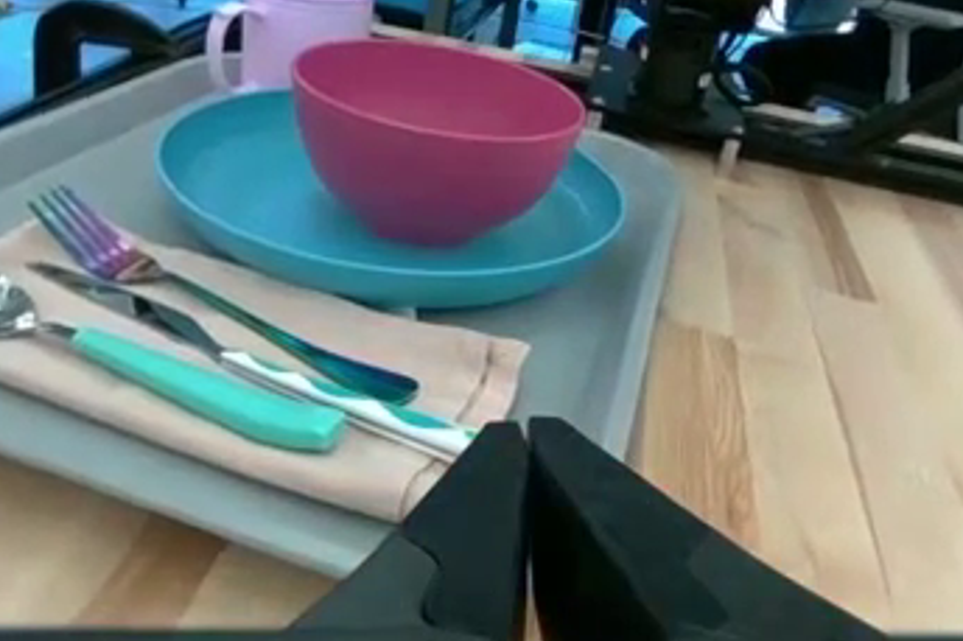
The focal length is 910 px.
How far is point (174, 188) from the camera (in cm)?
43.1
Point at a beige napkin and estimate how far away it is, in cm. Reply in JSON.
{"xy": [373, 477], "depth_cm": 31.1}
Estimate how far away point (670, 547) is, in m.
0.072
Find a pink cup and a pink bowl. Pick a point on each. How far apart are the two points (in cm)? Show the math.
Pink cup: pixel (306, 9), depth: about 60.5 cm
Pink bowl: pixel (480, 113), depth: about 51.2 cm
Difference in the image plane: about 14.4 cm
Depth difference = 60.5 - 51.2 = 9.3 cm
Straight-line distance = sqrt(difference in the image plane^2 + depth difference^2) = sqrt(14.4^2 + 9.3^2) = 17.1 cm
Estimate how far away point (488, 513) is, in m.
0.079
